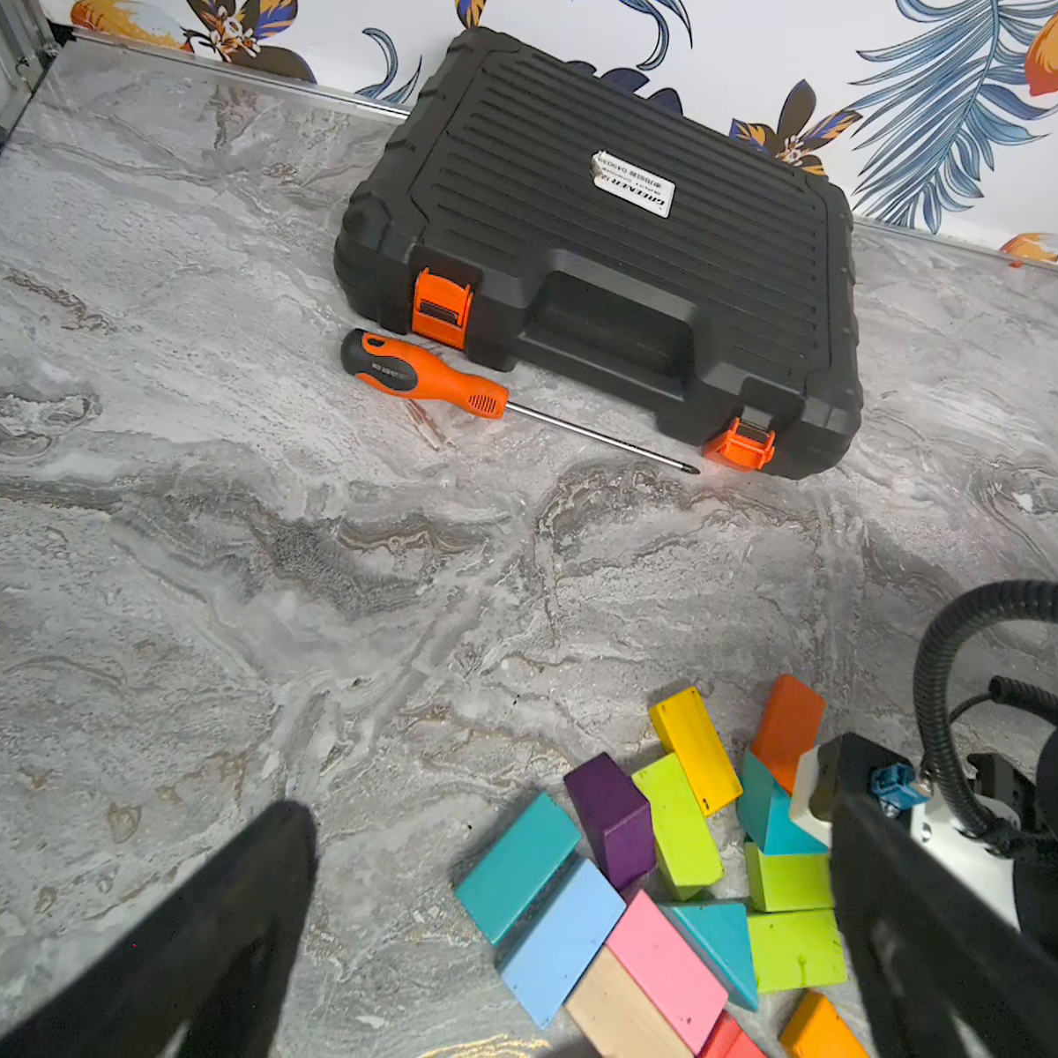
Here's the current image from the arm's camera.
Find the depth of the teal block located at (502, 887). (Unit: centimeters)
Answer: Approximately 28.4 cm
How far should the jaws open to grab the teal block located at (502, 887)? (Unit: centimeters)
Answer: Approximately 3.1 cm
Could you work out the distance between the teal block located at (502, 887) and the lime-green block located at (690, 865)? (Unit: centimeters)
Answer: Approximately 10.0 cm
